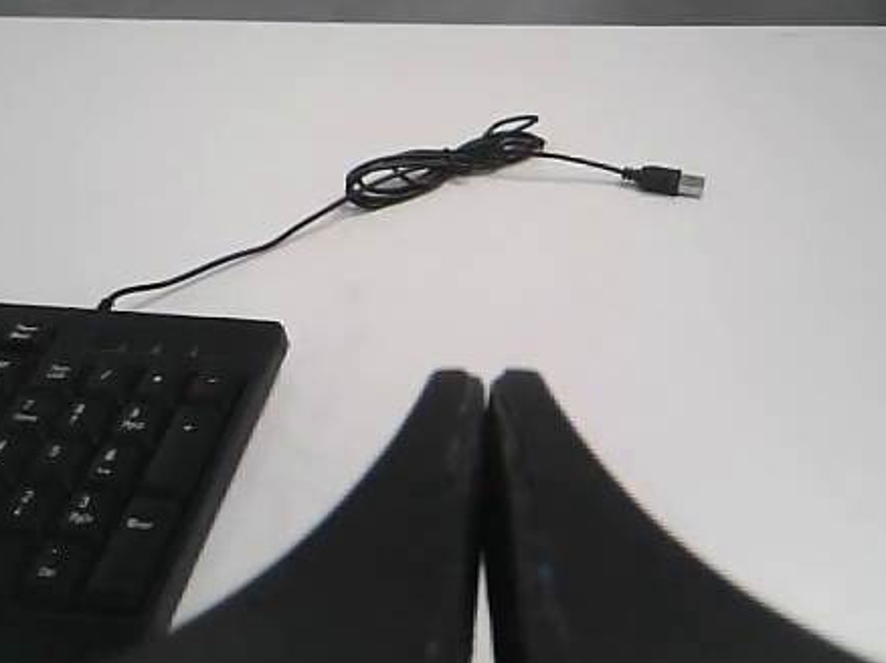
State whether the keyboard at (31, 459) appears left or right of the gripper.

left

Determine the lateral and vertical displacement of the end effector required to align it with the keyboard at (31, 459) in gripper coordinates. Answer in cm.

left 13.1 and down 9.9

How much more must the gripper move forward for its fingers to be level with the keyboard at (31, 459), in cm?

15.5

